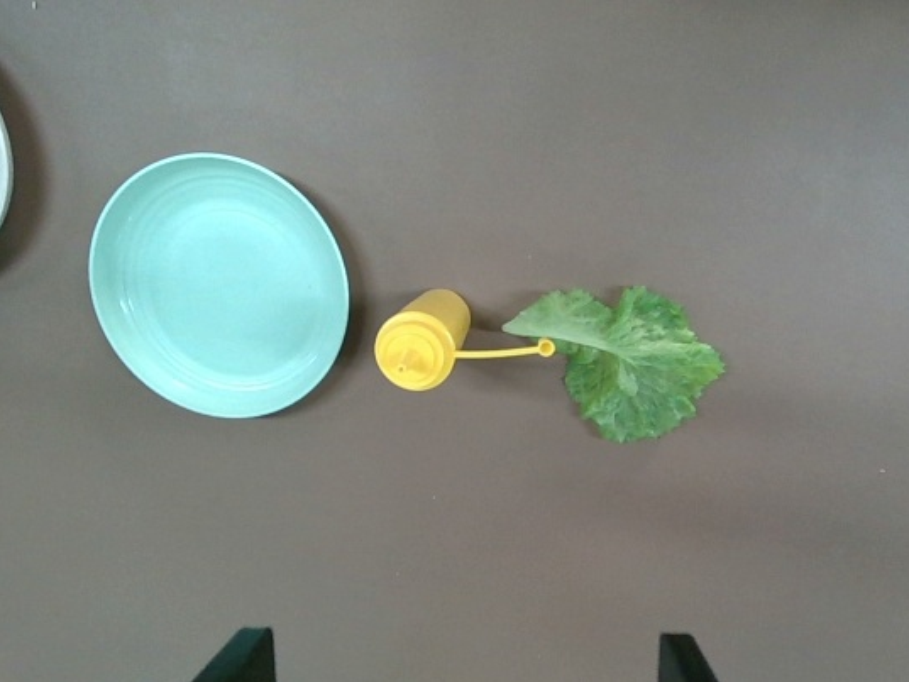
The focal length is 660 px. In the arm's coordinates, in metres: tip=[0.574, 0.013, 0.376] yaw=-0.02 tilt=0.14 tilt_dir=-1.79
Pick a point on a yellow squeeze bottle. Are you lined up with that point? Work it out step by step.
Yellow squeeze bottle: pixel (418, 342)
Going straight down, the gripper lands at: (509, 364)
Error right in the picture ≈ -0.047 m
Error up in the picture ≈ 0.042 m
Picture right, in the arm's axes = (cos(yaw), sin(yaw)) = (cos(-0.02), sin(-0.02)) = (1.000, -0.020)
Picture up, in the arm's axes = (-sin(yaw), cos(yaw)) = (0.020, 1.000)
Move = error right * picture right + error up * picture up = -0.047 * (1.000, -0.020) + 0.042 * (0.020, 1.000) = (-0.046, 0.043) m
Goal = tip + move = (0.574, 0.013) + (-0.046, 0.043) = (0.528, 0.056) m
Length of the move = sqrt((-0.046)^2 + 0.043^2) = 0.063 m
Lined up (within 0.02 m)? 0.063 >= 0.02, so no
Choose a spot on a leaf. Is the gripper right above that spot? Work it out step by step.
Leaf: pixel (637, 373)
Going straight down, the gripper lands at: (509, 364)
Error right in the picture ≈ 0.100 m
Error up in the picture ≈ -0.004 m
Picture right, in the arm's axes = (cos(yaw), sin(yaw)) = (cos(-0.02), sin(-0.02)) = (1.000, -0.020)
Picture up, in the arm's axes = (-sin(yaw), cos(yaw)) = (0.020, 1.000)
Move = error right * picture right + error up * picture up = 0.100 * (1.000, -0.020) + (-0.004) * (0.020, 1.000) = (0.100, -0.006) m
Goal = tip + move = (0.574, 0.013) + (0.100, -0.006) = (0.674, 0.007) m
Length of the move = sqrt(0.100^2 + (-0.006)^2) = 0.100 m
Lined up (within 0.02 m)? 0.100 >= 0.02, so no
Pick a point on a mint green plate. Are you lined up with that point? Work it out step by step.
Mint green plate: pixel (219, 288)
Going straight down, the gripper lands at: (509, 364)
Error right in the picture ≈ -0.227 m
Error up in the picture ≈ 0.064 m
Picture right, in the arm's axes = (cos(yaw), sin(yaw)) = (cos(-0.02), sin(-0.02)) = (1.000, -0.020)
Picture up, in the arm's axes = (-sin(yaw), cos(yaw)) = (0.020, 1.000)
Move = error right * picture right + error up * picture up = -0.227 * (1.000, -0.020) + 0.064 * (0.020, 1.000) = (-0.226, 0.069) m
Goal = tip + move = (0.574, 0.013) + (-0.226, 0.069) = (0.348, 0.082) m
Length of the move = sqrt((-0.226)^2 + 0.069^2) = 0.236 m
Lined up (within 0.02 m)? 0.236 >= 0.02, so no
